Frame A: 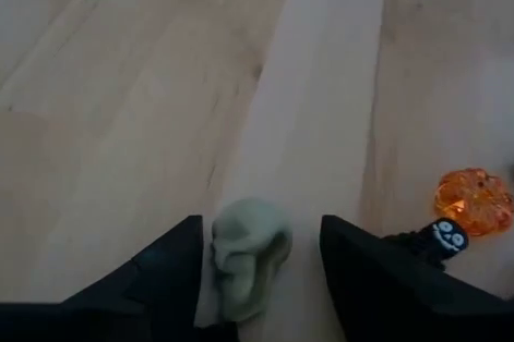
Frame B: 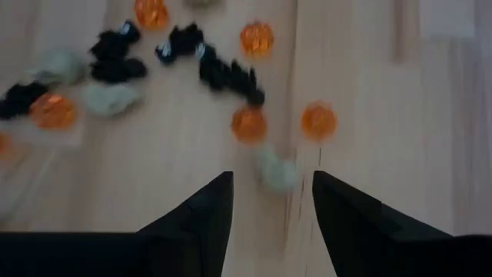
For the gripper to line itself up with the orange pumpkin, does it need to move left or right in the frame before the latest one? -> right
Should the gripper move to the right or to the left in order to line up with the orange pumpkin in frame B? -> left
